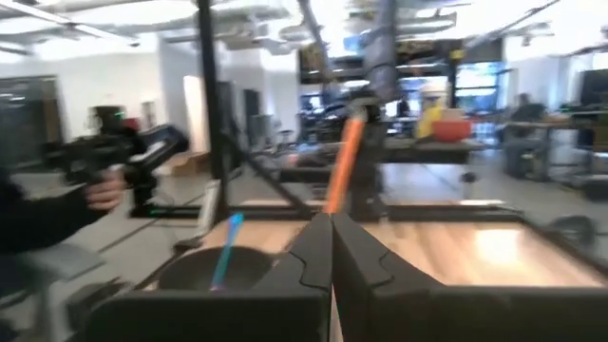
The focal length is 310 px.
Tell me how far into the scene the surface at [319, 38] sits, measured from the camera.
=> 5.29 metres.
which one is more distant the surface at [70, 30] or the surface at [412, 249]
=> The surface at [70, 30].
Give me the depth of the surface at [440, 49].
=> 1.31 metres.
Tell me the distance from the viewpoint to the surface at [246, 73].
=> 5.45 metres.
